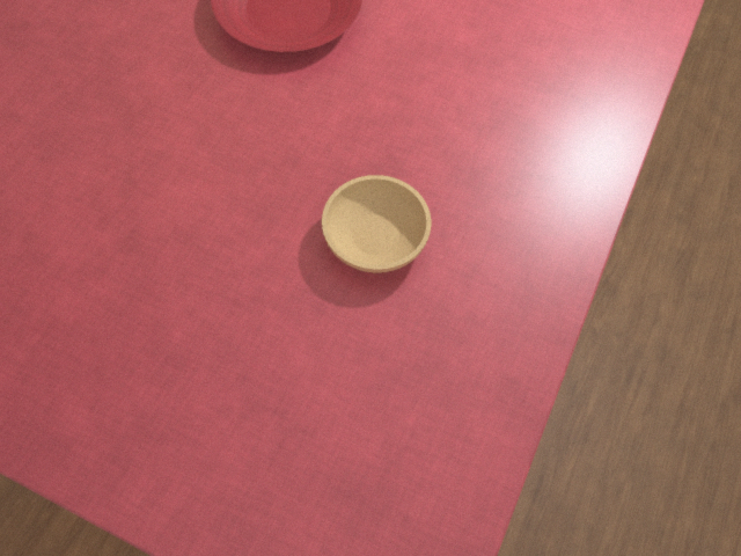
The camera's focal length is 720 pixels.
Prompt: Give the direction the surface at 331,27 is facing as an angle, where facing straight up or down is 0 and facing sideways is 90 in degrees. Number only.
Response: 28

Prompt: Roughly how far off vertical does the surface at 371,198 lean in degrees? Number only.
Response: 57

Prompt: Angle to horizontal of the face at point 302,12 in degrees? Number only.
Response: 0

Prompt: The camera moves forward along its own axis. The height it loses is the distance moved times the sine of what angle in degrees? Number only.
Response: 64

